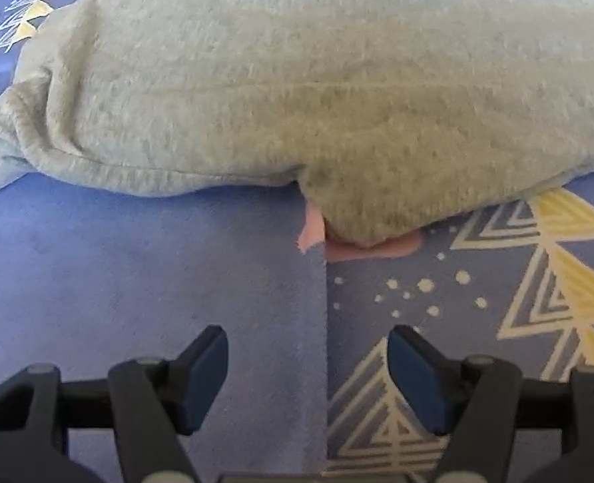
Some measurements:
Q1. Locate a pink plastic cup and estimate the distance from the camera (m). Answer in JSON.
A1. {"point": null, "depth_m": null}

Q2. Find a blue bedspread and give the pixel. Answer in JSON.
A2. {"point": [101, 269]}

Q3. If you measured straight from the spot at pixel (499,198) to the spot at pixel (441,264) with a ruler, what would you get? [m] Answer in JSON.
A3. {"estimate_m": 0.039}

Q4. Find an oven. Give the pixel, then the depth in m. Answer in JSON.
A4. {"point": null, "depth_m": null}

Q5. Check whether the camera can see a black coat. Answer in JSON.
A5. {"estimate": false}

